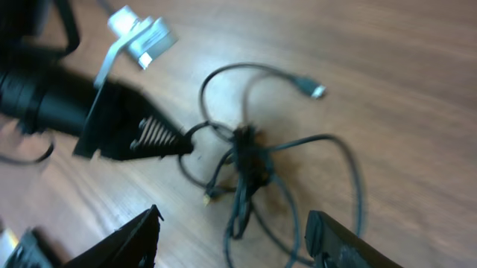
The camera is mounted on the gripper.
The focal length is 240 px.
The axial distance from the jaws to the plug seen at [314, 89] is 0.253m.
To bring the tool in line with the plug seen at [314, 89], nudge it right.
